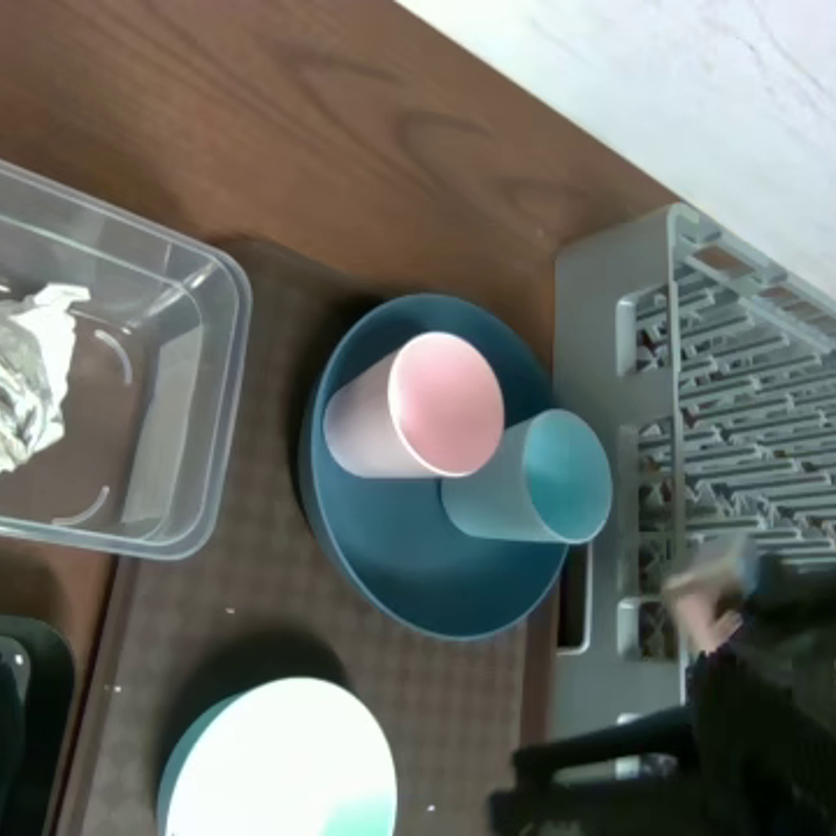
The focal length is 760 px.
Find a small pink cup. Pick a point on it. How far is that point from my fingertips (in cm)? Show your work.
Where the fingertips would meet: pixel (343, 686), depth ≈ 9.5 cm
Small pink cup: pixel (416, 416), depth ≈ 38.3 cm
Forward = object depth - fingertip depth = 38.3 - 9.5 = 28.8 cm
Right of the fingertips ≈ 3.4 cm
Down from the fingertips ≈ -3.5 cm
Straight-line distance = sqrt(forward^2 + right^2 + down^2) = sqrt(28.8^2 + 3.4^2 + (-3.5)^2) = 29.2 cm
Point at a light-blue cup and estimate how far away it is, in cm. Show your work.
Location: (535, 498)
Edges: (527, 421), (527, 539)
Span in the image = 539 - 421 = 118 px
Actual span ≈ 6.7 cm
Distance = focal length * actual span / span in the image = 760 * 6.7 / 118 = 43.2 cm
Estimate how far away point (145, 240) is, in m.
0.311
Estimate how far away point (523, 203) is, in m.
0.602
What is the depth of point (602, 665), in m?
0.483
